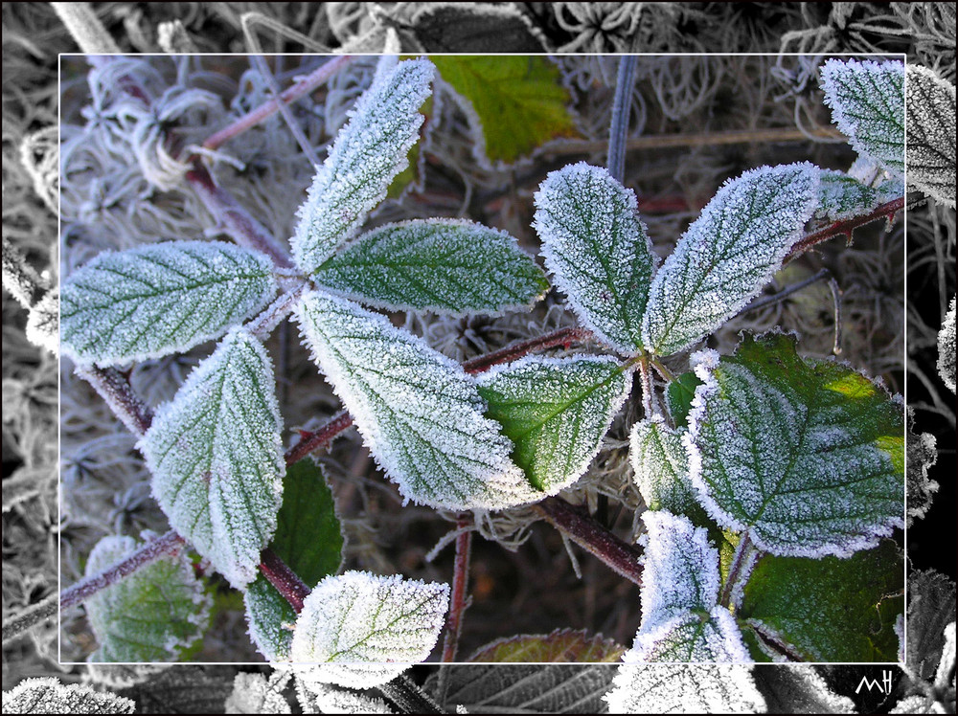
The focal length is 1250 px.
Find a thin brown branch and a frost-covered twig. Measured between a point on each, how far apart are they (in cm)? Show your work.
Thin brown branch: pixel (593, 537), depth ~ 25.9 cm
Frost-covered twig: pixel (122, 569), depth ~ 26.7 cm
Offset in the image plane ~ 10.0 cm
Depth offset = 26.7 - 25.9 = 0.8 cm
Straight-line distance = sqrt(offset in the image plane**2 + depth offset**2) = sqrt(10.0**2 + 0.8**2) = 10.0 cm
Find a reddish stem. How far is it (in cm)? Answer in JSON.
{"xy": [276, 102], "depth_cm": 28.1}
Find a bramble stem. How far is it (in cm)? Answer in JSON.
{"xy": [457, 591], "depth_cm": 26.5}
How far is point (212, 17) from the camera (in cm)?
30.8
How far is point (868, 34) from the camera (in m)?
0.273
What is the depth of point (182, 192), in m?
0.286
